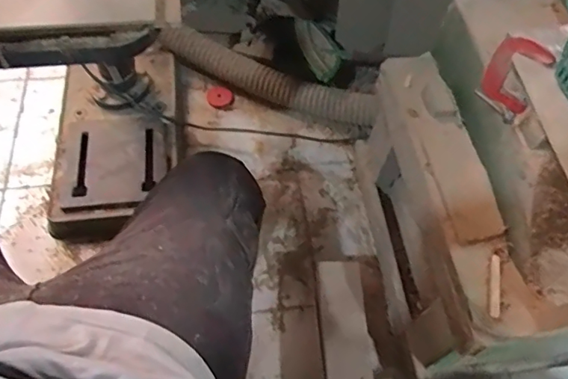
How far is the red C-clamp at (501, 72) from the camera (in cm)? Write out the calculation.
Opposite edges: (537, 41), (494, 110)
Actual size ~ 7.8 cm
Size in pixels = sqrt((537 - 494)**2 + (110 - 41)**2) = 81 px
Focal length ~ 510 px
Distance = focal length * actual size / size in pixels = 510 * 7.8 / 81 = 49.1 cm
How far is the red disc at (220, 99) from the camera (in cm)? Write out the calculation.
Opposite edges: (206, 98), (234, 98)
Actual size ~ 6.7 cm
Size in pixels = 234 - 206 = 28 px
Distance = focal length * actual size / size in pixels = 510 * 6.7 / 28 = 122.0 cm
